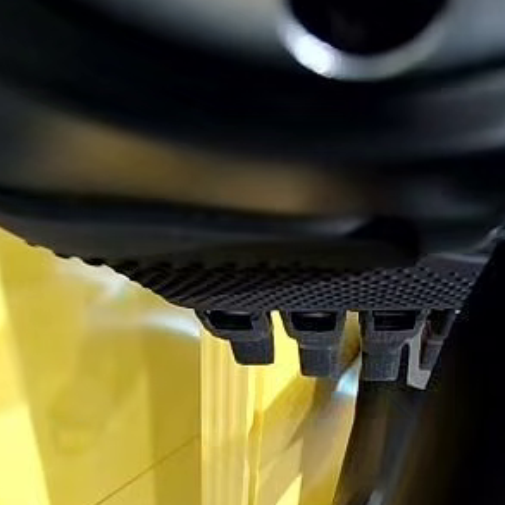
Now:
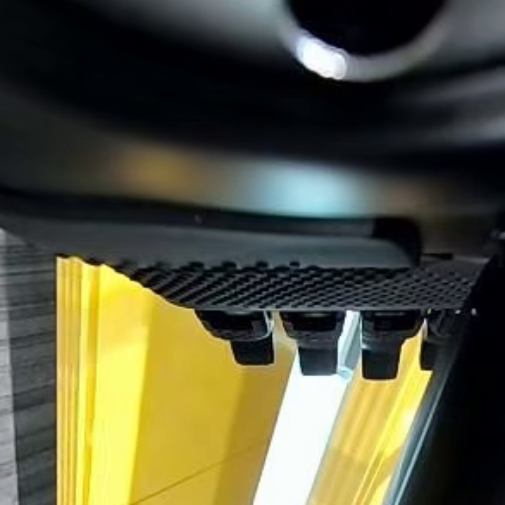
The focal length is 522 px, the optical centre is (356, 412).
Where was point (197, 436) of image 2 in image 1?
[116, 446]
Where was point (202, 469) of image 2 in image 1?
[134, 479]
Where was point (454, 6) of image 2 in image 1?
on the gripper
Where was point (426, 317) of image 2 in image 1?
on the gripper
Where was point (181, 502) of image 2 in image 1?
out of view
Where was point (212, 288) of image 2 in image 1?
on the gripper
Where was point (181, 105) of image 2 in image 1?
on the gripper
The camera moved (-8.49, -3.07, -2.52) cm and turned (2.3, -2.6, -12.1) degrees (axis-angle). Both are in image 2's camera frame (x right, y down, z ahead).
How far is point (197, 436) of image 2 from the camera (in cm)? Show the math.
Same point in image 1: (116, 446)
Lens distortion: small
Corrected for the turn = (116, 446) rotated by (-2.3, 2.6, 12.1) degrees = (140, 418)
Shift in x = 140 - 197 = -57 px
Pixels from centre = 140 - 356 = -216 px
Depth = (focal length * move right - pixels from centre * move ahead) / shift = (522 * (-8.49) - (-216) * (-2.52)) / (-57) = (-4431.78 - 544.32) / (-57) = -4976.1 / (-57) = 87.3 cm
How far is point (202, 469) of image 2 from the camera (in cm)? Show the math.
Same point in image 1: (134, 479)
Lens distortion: small
Corrected for the turn = (134, 479) rotated by (-2.3, 2.6, 12.1) degrees = (149, 454)
Shift in x = 149 - 202 = -53 px
Pixels from centre = 149 - 356 = -207 px
Depth = (focal length * move right - pixels from centre * move ahead) / shift = (522 * (-8.49) - (-207) * (-2.52)) / (-53) = (-4431.78 - 521.64) / (-53) = -4953.42 / (-53) = 93.5 cm
